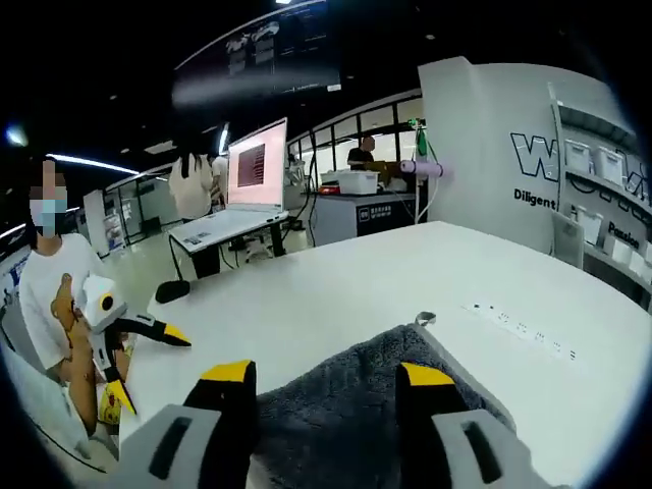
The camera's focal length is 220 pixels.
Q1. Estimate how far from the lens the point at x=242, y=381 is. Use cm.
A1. 8.2 cm

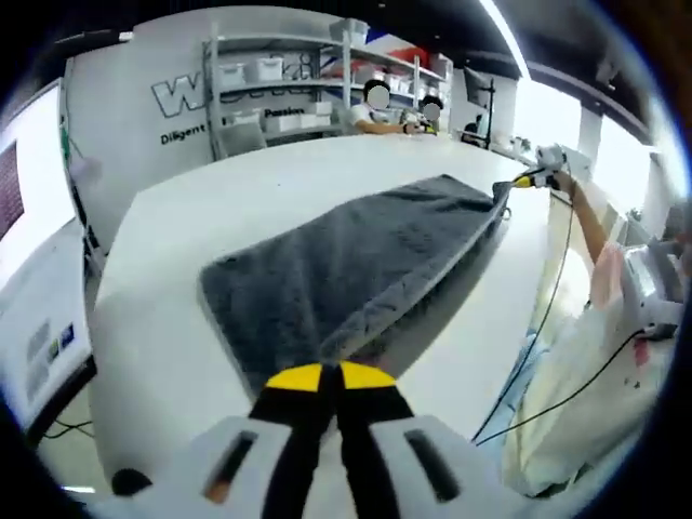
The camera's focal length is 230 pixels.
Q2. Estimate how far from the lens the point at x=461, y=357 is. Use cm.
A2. 19.3 cm

